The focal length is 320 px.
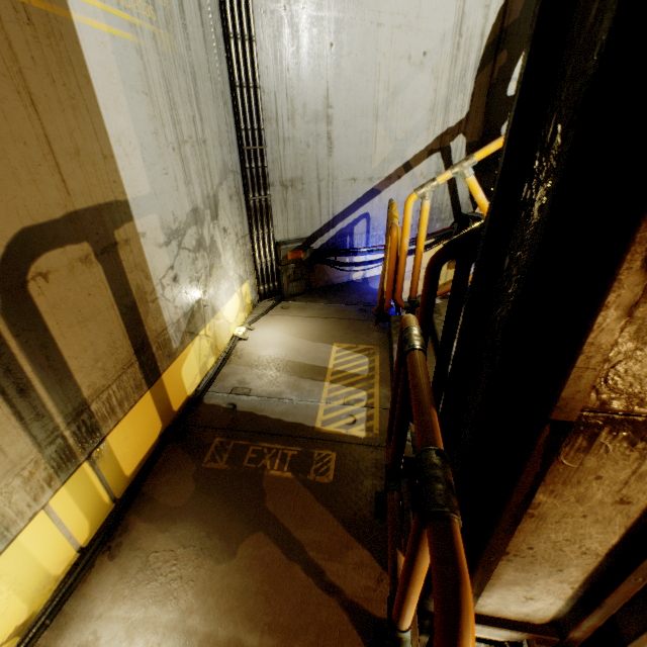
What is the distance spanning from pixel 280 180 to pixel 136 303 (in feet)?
8.83

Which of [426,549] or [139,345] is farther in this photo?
[139,345]

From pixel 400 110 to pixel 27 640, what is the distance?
5.97 m

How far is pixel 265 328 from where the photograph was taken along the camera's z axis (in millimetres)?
4168

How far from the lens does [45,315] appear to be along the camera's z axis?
1671 millimetres

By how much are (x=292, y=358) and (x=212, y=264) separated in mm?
1314

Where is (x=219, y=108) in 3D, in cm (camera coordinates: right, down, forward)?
(-107, -221, 333)

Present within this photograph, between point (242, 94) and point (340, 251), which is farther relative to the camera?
point (340, 251)

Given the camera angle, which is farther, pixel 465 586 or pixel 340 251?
pixel 340 251

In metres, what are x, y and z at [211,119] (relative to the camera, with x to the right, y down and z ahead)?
(-1.10, -2.01, 3.19)

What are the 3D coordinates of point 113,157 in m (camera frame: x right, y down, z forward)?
(-1.32, -1.05, 2.04)

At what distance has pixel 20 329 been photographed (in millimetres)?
1553

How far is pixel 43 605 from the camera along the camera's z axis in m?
1.74

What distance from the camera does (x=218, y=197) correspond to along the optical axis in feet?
11.3

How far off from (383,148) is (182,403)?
4.27 meters

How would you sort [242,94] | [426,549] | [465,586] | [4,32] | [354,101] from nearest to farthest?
[465,586] → [426,549] → [4,32] → [242,94] → [354,101]

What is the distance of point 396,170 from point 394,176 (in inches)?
3.4

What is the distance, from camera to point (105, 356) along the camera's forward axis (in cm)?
207

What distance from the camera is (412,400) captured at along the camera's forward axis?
1.17m

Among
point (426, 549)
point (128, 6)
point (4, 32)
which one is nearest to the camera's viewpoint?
point (426, 549)

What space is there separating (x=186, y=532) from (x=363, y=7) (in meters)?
5.46

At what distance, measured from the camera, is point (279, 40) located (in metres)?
3.56

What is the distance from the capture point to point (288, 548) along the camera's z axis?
6.42 feet
